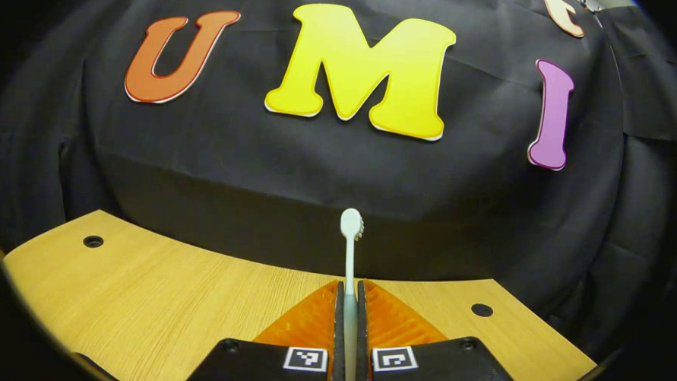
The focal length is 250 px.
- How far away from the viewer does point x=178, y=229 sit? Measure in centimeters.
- approx. 42.1 cm
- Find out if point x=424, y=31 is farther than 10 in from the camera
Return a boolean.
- true
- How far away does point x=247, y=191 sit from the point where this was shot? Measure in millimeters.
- approx. 423 mm
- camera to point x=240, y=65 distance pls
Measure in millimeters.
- approx. 389 mm
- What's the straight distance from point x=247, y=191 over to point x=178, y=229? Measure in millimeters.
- approx. 188 mm
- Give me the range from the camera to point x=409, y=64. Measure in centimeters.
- approx. 40.3 cm
